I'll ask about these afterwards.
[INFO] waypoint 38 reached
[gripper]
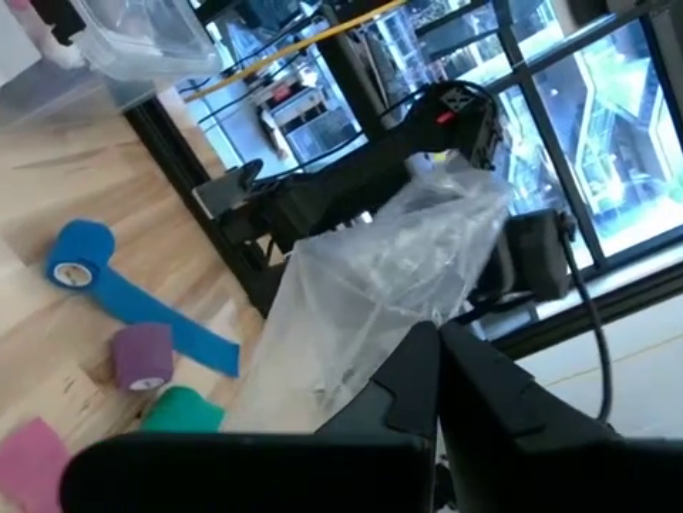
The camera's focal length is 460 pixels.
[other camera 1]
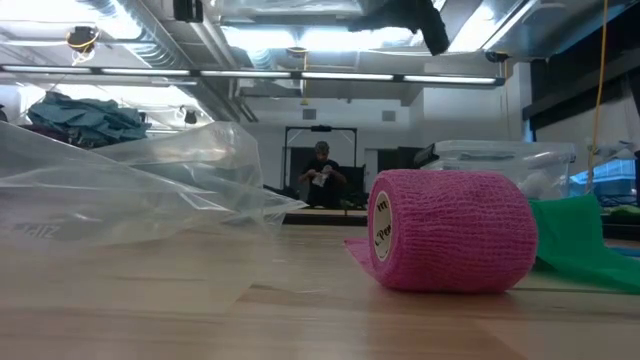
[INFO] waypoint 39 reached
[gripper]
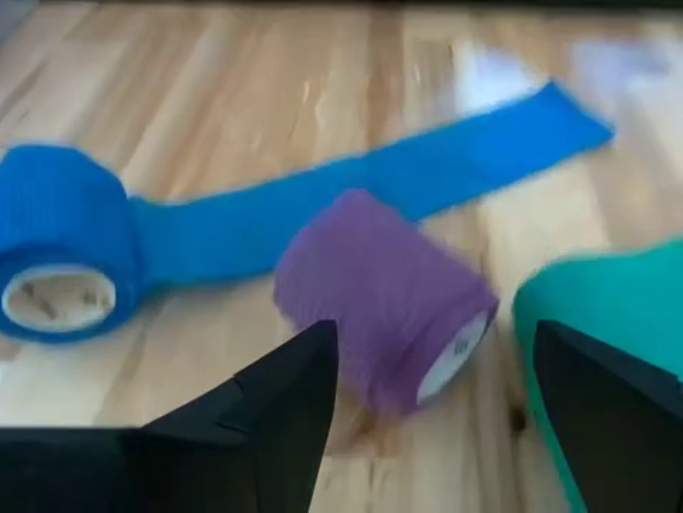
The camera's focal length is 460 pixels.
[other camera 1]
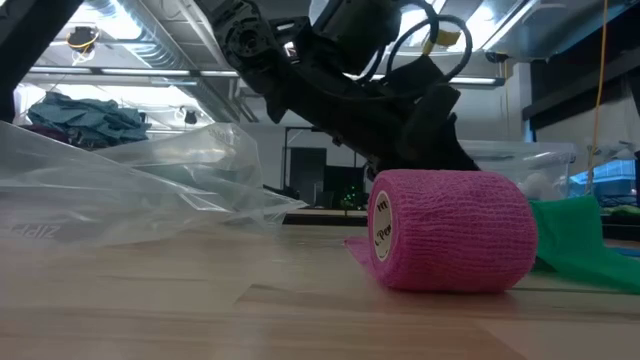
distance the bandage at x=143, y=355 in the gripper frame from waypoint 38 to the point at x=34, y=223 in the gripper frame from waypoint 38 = 6.5 in
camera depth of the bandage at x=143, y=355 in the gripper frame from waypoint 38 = 18.0 in
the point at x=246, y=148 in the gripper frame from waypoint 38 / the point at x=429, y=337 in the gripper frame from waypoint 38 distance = 128.4 in
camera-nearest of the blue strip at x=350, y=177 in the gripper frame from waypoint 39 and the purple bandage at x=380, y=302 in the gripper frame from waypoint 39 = The purple bandage
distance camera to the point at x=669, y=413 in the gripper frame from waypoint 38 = 104.2 in
